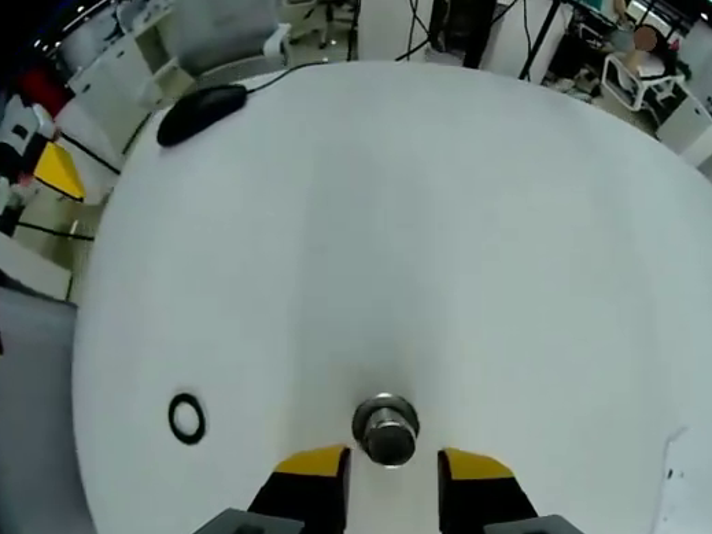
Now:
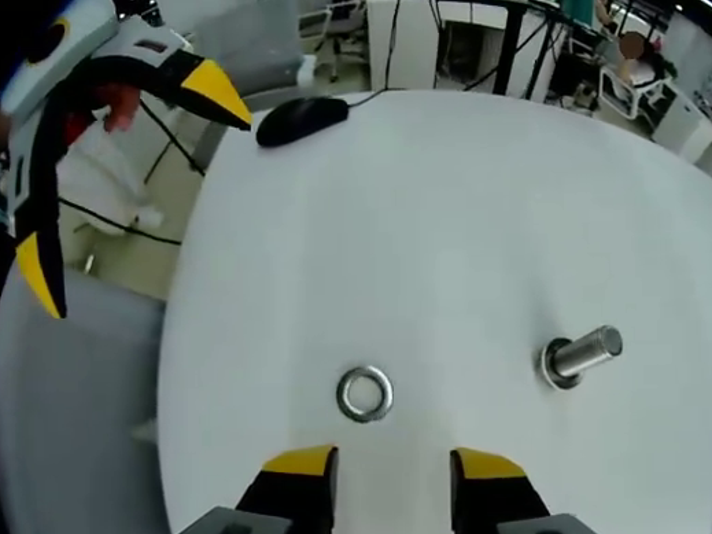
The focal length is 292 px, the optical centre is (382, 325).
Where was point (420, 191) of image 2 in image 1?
[281, 191]
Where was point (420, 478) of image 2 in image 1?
[236, 499]
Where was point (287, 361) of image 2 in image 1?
[143, 374]
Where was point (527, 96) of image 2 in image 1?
[522, 75]
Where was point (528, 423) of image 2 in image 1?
hidden
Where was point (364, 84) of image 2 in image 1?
[348, 52]
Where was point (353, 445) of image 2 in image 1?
[185, 457]
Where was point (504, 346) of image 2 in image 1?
[326, 385]
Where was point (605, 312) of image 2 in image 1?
[494, 349]
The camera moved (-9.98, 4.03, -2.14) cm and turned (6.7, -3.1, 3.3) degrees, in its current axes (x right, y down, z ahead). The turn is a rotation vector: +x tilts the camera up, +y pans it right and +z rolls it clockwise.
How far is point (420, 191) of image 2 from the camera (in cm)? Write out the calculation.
Same point in image 1: (281, 191)
Lens distortion: too large to triangulate
Estimated depth: about 22.5 cm
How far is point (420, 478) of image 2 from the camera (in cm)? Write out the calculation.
Same point in image 1: (236, 499)
Lens distortion: too large to triangulate
Estimated depth: about 15.4 cm
